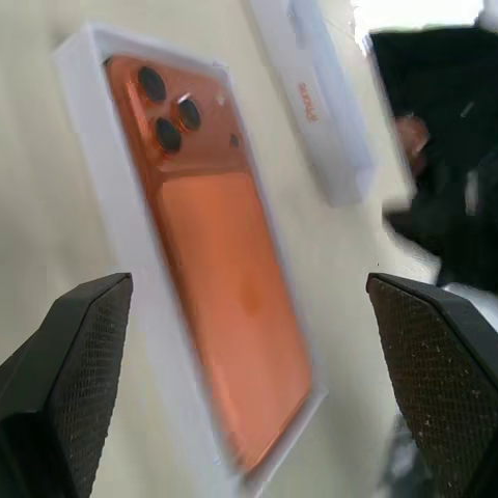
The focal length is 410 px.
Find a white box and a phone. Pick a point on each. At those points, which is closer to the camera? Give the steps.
White box: at (301, 51), depth ~ 29.3 cm
Phone: at (182, 125), depth ~ 14.8 cm
Comparison: 14.8 < 29.3
Closer to the camera: phone
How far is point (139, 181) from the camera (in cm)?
13.1
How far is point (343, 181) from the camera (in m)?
0.320
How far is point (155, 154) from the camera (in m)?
0.134
